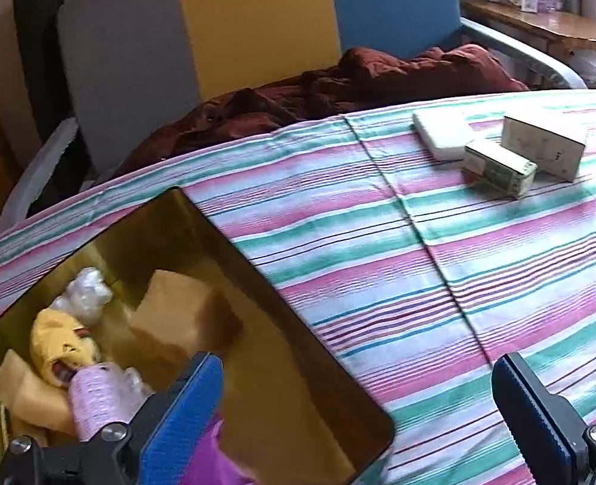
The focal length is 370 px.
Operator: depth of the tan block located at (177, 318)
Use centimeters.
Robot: About 23.6 centimeters.
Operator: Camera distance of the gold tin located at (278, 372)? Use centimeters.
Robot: 23.5 centimeters or so.
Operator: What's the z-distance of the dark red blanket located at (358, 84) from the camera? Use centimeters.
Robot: Estimated at 71.4 centimeters.
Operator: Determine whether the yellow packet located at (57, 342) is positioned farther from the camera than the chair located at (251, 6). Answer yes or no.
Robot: No.
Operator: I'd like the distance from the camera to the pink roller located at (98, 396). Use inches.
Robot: The depth is 8.1 inches.
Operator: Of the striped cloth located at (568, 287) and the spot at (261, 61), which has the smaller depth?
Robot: That's the striped cloth located at (568, 287).
